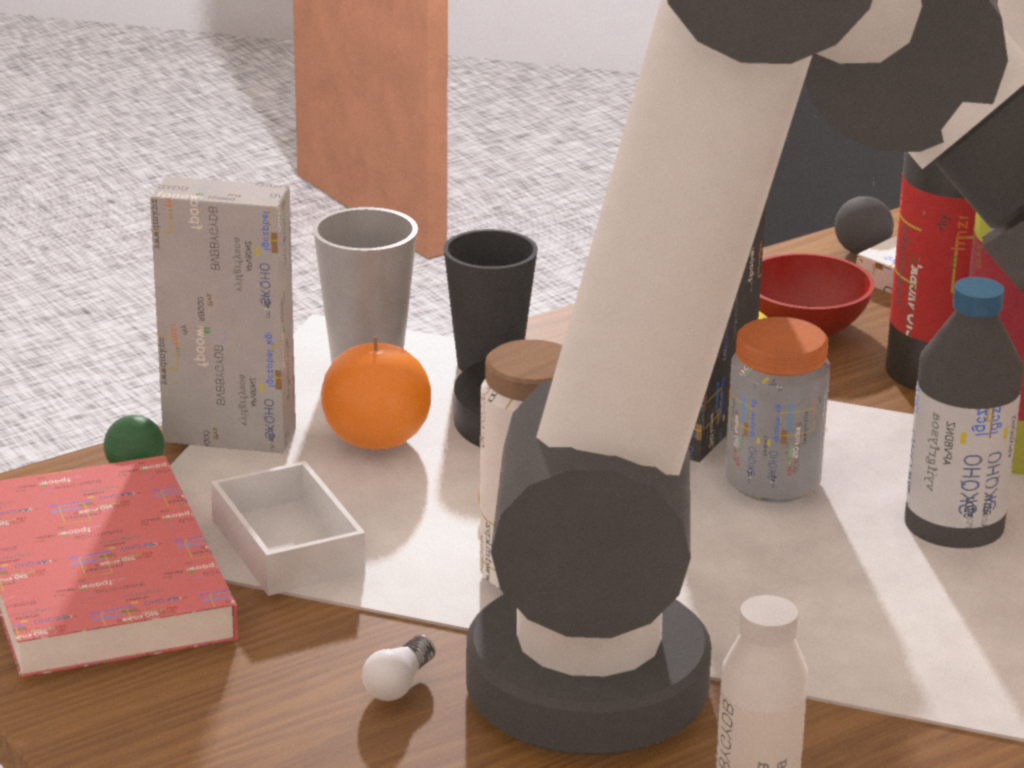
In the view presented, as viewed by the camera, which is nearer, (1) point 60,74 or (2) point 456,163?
(2) point 456,163

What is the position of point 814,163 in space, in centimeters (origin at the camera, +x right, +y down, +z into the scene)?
(44.3, -32.3, 385.6)

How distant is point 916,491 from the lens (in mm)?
1662

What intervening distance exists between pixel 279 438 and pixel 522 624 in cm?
33.0

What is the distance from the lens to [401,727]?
4.864 ft

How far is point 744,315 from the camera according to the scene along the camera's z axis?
1.762m

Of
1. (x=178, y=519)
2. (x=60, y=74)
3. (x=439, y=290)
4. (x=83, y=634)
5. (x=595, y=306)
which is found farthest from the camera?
(x=60, y=74)

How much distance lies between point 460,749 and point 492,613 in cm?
9.2

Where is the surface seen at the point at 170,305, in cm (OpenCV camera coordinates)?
(-22.3, -5.1, 171.8)

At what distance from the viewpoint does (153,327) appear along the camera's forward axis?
387.3 cm

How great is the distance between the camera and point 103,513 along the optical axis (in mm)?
1634

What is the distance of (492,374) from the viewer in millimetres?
1544

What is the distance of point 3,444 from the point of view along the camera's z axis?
3553 millimetres

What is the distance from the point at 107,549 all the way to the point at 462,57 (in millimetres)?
3369

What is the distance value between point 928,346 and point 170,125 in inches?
121.52

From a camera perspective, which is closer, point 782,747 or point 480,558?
point 782,747

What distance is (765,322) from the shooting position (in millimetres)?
1697
